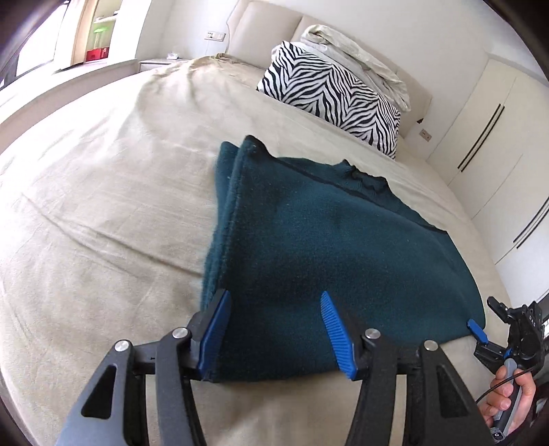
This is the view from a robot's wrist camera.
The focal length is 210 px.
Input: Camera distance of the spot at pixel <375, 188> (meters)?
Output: 0.353 meters
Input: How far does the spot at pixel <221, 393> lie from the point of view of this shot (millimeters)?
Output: 100 millimeters
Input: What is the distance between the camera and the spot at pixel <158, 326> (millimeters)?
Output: 110 millimeters
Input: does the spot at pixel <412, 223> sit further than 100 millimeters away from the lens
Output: yes
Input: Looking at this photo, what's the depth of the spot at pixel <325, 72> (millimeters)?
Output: 588 millimeters
